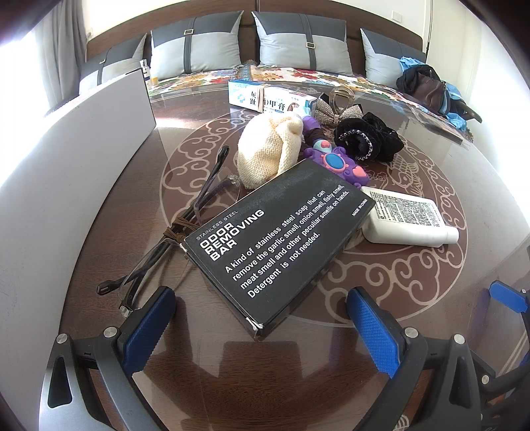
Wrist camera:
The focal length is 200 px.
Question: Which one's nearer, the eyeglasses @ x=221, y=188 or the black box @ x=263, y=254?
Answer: the black box

